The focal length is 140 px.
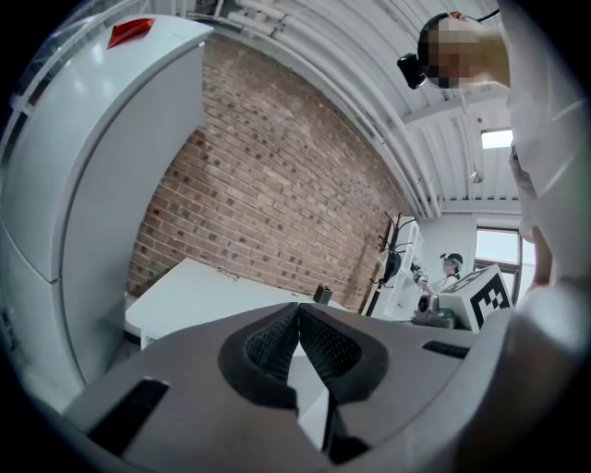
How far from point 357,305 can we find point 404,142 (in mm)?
2085

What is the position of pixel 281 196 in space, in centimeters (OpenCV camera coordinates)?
(-11.4, -26.9, 94.1)

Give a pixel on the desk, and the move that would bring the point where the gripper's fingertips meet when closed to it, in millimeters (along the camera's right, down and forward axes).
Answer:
(199, 296), offset (-365, 170, 315)

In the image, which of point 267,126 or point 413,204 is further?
point 413,204

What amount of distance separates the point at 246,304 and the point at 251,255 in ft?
1.240

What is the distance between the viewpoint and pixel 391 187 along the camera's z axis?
5.622 ft

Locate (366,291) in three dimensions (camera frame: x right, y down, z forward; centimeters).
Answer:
(85.2, 70.5, 156.8)

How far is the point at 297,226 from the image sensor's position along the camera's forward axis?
3.365ft

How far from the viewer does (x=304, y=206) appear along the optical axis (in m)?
1.038

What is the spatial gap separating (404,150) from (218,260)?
2267mm

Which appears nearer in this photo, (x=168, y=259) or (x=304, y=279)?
(x=168, y=259)

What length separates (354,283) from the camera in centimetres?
142.5

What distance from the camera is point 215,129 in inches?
26.74

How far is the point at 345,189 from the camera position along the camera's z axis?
1.238 meters

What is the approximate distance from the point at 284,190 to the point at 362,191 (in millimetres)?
889

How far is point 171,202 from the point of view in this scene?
61.6 centimetres

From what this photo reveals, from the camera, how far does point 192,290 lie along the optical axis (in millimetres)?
429

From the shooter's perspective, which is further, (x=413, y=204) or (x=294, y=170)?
(x=413, y=204)
